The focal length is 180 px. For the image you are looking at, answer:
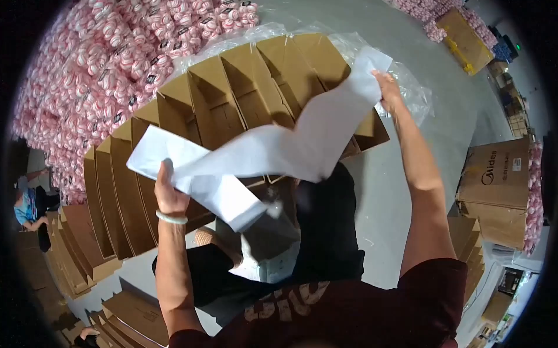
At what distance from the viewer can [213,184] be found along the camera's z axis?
43.6cm

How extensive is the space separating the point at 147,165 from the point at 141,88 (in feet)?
2.192

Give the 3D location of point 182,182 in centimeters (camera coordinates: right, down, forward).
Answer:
(-20.2, 1.6, 33.8)

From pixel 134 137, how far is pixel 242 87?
52.7 cm

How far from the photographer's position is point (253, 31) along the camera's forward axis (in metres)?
0.780

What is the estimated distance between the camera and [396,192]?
79.1 cm

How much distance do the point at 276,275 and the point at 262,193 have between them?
13.81 inches

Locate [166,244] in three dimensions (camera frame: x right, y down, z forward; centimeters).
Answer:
(-22.0, 13.7, 28.1)

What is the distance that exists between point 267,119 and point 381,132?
51.3 cm

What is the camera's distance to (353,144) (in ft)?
1.700

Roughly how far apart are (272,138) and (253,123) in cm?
51.4

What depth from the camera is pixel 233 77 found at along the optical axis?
0.696 m

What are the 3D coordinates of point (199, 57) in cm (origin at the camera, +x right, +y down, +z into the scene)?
(-41.0, -60.2, 71.6)

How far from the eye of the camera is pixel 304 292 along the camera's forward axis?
0.794 ft

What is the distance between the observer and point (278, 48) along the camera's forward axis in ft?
2.133

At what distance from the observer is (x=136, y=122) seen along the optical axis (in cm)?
53.4

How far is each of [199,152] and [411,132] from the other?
18.22 inches

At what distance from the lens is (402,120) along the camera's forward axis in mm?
322
